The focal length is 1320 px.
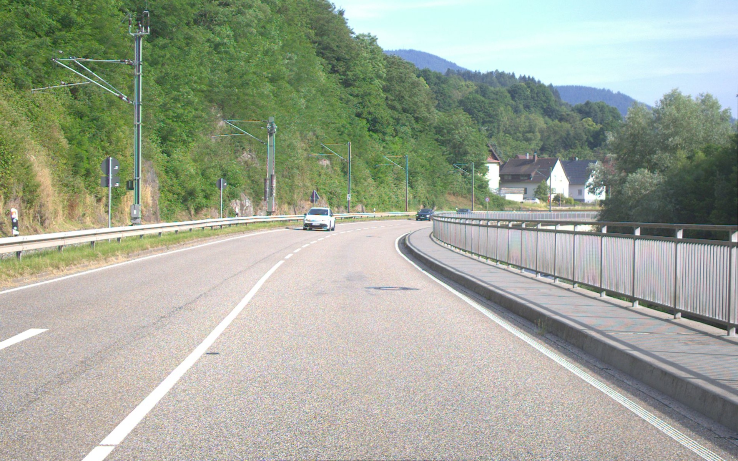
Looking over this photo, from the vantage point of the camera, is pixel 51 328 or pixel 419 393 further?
pixel 51 328

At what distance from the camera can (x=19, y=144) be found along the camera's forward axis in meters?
60.5

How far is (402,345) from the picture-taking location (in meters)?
14.9

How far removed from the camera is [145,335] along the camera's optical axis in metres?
15.4

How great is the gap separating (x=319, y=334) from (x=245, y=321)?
190 centimetres

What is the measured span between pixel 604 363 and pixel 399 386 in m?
3.01

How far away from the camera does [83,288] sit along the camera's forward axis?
23392 millimetres

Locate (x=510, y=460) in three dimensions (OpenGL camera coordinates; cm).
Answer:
(88, -142, -803)

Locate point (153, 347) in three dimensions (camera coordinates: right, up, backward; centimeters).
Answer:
(-229, -130, -1412)

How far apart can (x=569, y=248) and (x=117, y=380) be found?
1512cm

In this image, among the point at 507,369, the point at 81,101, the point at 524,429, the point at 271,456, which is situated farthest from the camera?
the point at 81,101

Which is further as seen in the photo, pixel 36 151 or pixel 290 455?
pixel 36 151

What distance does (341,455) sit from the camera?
26.4 ft

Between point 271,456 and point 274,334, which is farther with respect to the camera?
point 274,334

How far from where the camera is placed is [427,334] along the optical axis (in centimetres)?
1631

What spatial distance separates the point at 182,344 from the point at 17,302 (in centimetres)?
635

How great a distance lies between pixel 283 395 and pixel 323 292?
13.7 metres

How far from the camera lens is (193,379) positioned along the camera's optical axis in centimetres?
1156

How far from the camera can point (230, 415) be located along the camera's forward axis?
9637 mm

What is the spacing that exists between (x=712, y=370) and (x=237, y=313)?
354 inches

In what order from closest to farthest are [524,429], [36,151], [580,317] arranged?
[524,429] → [580,317] → [36,151]

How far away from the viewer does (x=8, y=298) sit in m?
20.7

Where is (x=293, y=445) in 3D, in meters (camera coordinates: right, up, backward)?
(-0.47, -1.40, -8.43)
